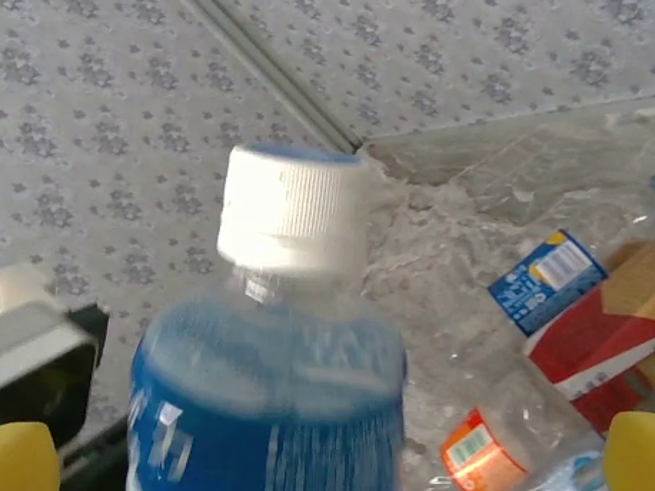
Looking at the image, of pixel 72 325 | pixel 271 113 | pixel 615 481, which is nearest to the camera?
pixel 615 481

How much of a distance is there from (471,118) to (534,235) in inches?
9.71

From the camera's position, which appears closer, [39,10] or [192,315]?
[192,315]

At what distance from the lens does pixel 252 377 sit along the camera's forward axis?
0.331 feet

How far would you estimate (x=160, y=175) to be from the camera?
0.753m

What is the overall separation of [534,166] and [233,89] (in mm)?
444

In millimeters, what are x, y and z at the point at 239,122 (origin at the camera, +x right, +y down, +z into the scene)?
(-130, -182, 820)

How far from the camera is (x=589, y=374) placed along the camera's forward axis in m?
0.356

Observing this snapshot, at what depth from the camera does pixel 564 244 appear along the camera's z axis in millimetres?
431

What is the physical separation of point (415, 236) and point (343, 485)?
56.3 centimetres

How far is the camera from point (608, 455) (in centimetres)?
9.5

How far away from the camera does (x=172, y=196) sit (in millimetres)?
764

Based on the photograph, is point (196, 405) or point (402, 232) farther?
point (402, 232)

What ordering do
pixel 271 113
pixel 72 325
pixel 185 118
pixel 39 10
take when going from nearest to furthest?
pixel 72 325
pixel 39 10
pixel 185 118
pixel 271 113

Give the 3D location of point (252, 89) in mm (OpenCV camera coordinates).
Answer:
(-112, -234, 830)

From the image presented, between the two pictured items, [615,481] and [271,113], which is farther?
[271,113]

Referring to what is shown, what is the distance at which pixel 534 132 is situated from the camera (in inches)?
24.45

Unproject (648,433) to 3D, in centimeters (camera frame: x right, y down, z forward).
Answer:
(4.8, 2.8, 8.3)

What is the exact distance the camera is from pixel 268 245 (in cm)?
10.8

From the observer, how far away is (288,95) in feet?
2.798

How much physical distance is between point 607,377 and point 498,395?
0.250 ft

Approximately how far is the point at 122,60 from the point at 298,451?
72.6 cm

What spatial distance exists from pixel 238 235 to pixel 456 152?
624 mm
